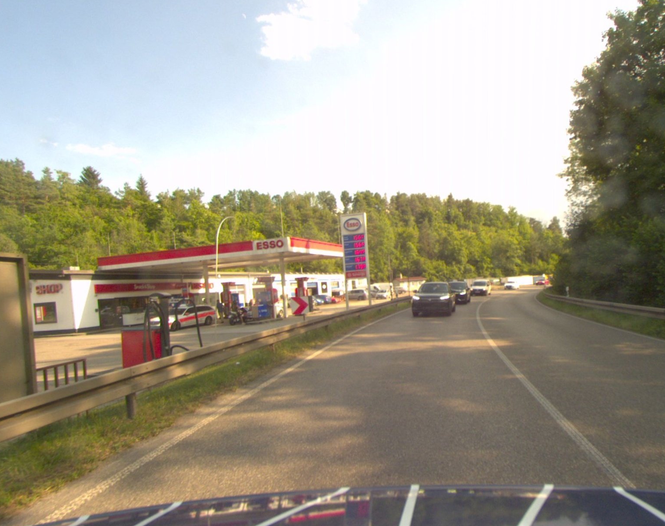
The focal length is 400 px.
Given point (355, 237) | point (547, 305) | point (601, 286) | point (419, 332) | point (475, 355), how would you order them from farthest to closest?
1. point (355, 237)
2. point (547, 305)
3. point (601, 286)
4. point (419, 332)
5. point (475, 355)

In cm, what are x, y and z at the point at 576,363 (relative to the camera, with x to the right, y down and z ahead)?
(483, 198, 689)

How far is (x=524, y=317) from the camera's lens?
1695cm

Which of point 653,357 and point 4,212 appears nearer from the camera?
point 653,357

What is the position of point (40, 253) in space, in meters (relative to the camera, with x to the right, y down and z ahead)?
(-51.36, -1.14, 85.93)

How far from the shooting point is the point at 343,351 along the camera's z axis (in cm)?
1009

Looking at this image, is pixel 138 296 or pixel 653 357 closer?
pixel 653 357

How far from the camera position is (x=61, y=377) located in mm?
5812

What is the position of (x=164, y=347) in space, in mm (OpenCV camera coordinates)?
(-4147, 2228, 11297)

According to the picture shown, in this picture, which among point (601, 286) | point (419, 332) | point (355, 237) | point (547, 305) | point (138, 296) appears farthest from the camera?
point (138, 296)

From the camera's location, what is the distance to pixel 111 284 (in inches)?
1312

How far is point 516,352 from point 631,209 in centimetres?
1936

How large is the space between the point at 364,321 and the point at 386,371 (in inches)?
370

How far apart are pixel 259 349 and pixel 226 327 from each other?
2010cm

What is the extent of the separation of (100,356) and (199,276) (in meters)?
23.6

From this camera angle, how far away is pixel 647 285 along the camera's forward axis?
13.0 meters

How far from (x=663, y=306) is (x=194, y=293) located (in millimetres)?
37377

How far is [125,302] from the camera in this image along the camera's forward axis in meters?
41.3

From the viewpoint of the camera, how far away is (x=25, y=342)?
5.37 meters

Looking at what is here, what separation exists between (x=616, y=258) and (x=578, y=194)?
27386 mm

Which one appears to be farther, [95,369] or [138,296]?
[138,296]

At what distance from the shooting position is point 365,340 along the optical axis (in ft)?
39.1

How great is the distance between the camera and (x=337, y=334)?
42.6ft
